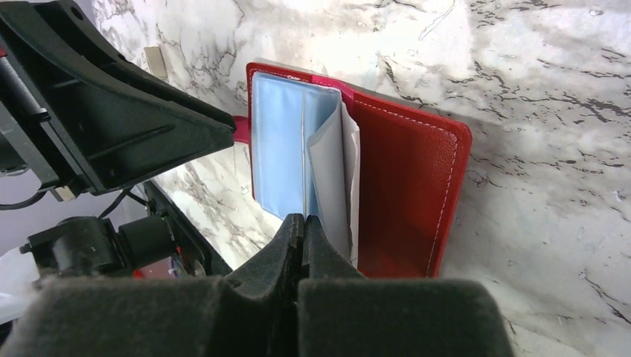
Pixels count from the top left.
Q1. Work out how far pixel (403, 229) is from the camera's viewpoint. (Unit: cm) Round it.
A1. 16 cm.

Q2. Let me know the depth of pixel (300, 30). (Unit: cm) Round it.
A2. 18 cm.

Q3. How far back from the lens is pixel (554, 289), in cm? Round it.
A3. 12 cm.

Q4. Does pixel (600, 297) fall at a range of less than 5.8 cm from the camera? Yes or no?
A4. No.

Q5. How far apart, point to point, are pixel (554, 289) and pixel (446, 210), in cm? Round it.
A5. 5 cm.

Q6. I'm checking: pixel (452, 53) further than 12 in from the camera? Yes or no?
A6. No.

